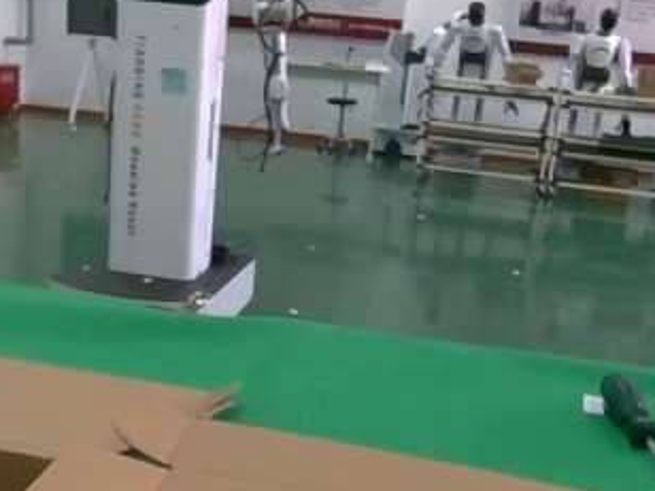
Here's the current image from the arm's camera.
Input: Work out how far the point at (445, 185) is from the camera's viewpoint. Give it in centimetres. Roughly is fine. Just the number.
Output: 592
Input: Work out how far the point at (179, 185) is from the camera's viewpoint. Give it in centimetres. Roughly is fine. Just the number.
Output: 254
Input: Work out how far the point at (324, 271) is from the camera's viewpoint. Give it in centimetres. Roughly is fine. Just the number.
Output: 389
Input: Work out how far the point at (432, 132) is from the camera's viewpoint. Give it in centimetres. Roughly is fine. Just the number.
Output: 624
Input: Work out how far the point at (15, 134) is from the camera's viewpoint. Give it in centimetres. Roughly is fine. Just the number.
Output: 640
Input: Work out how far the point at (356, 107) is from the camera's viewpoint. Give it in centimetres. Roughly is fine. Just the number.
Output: 669
